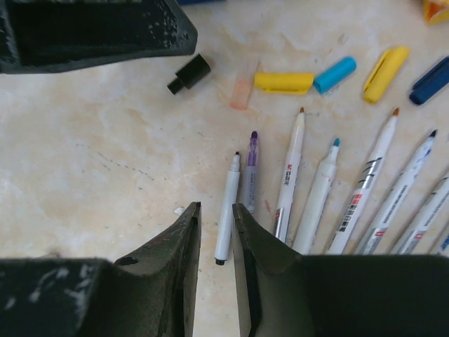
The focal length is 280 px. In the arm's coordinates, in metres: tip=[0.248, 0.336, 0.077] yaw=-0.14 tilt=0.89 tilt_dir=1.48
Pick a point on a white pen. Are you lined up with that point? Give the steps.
White pen: pixel (395, 199)
Where the gripper would land, going straight down: (222, 198)
Offset right in the picture ≈ 0.123 m
Offset up in the picture ≈ 0.001 m
Picture right, in the arm's axes = (cos(yaw), sin(yaw)) = (cos(-0.14), sin(-0.14)) = (0.990, -0.140)
Picture up, in the arm's axes = (-sin(yaw), cos(yaw)) = (0.140, 0.990)
Move = offset right × picture right + offset up × picture up = 0.123 × (0.990, -0.140) + 0.001 × (0.140, 0.990) = (0.122, -0.016) m
Target = tip + move = (0.248, 0.336) + (0.122, -0.016) = (0.370, 0.320) m
Distance to move = √(0.122² + (-0.016)²) = 0.123 m
Lined up (within 0.02 m)? 0.123 ≥ 0.02, so no
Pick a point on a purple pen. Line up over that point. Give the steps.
Purple pen: pixel (250, 175)
Where the gripper would land, going straight down: (222, 198)
Offset right in the picture ≈ 0.020 m
Offset up in the picture ≈ 0.018 m
Picture right, in the arm's axes = (cos(yaw), sin(yaw)) = (cos(-0.14), sin(-0.14)) = (0.990, -0.140)
Picture up, in the arm's axes = (-sin(yaw), cos(yaw)) = (0.140, 0.990)
Move = offset right × picture right + offset up × picture up = 0.020 × (0.990, -0.140) + 0.018 × (0.140, 0.990) = (0.022, 0.015) m
Target = tip + move = (0.248, 0.336) + (0.022, 0.015) = (0.270, 0.351) m
Distance to move = √(0.022² + 0.015²) = 0.027 m
Lined up before moving (within 0.02 m)? 0.027 ≥ 0.02, so no
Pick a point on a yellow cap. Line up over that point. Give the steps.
Yellow cap: pixel (393, 59)
Where the gripper would land, going straight down: (222, 198)
Offset right in the picture ≈ 0.119 m
Offset up in the picture ≈ 0.100 m
Picture right, in the arm's axes = (cos(yaw), sin(yaw)) = (cos(-0.14), sin(-0.14)) = (0.990, -0.140)
Picture up, in the arm's axes = (-sin(yaw), cos(yaw)) = (0.140, 0.990)
Move = offset right × picture right + offset up × picture up = 0.119 × (0.990, -0.140) + 0.100 × (0.140, 0.990) = (0.132, 0.082) m
Target = tip + move = (0.248, 0.336) + (0.132, 0.082) = (0.380, 0.418) m
Distance to move = √(0.132² + 0.082²) = 0.155 m
Lined up before moving (within 0.02 m)? 0.155 ≥ 0.02, so no
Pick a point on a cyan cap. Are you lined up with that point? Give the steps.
Cyan cap: pixel (339, 71)
Where the gripper would land, going straight down: (222, 198)
Offset right in the picture ≈ 0.082 m
Offset up in the picture ≈ 0.090 m
Picture right, in the arm's axes = (cos(yaw), sin(yaw)) = (cos(-0.14), sin(-0.14)) = (0.990, -0.140)
Picture up, in the arm's axes = (-sin(yaw), cos(yaw)) = (0.140, 0.990)
Move = offset right × picture right + offset up × picture up = 0.082 × (0.990, -0.140) + 0.090 × (0.140, 0.990) = (0.094, 0.078) m
Target = tip + move = (0.248, 0.336) + (0.094, 0.078) = (0.342, 0.414) m
Distance to move = √(0.094² + 0.078²) = 0.122 m
Lined up (within 0.02 m)? 0.122 ≥ 0.02, so no
